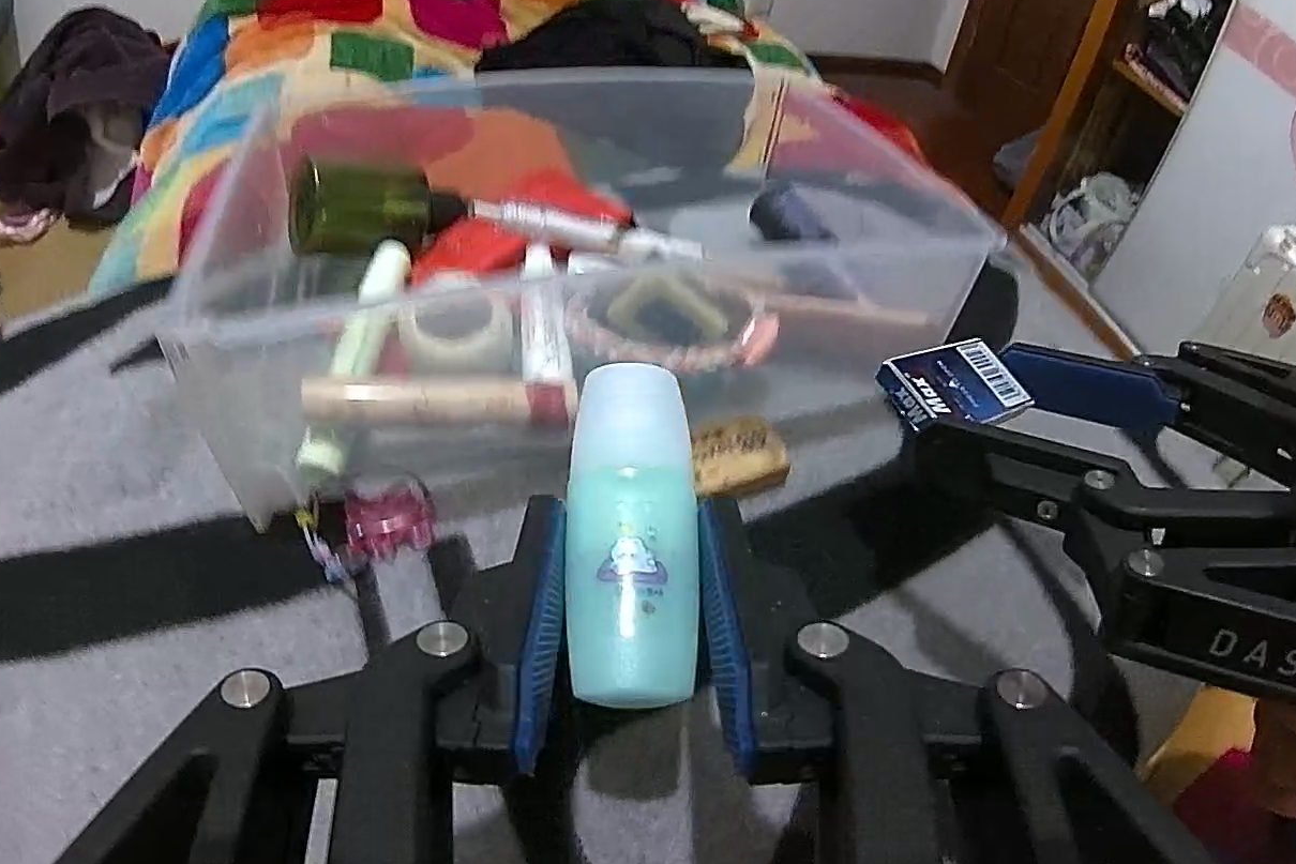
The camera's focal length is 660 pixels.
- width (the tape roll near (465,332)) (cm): 2.8
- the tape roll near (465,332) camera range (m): 0.156
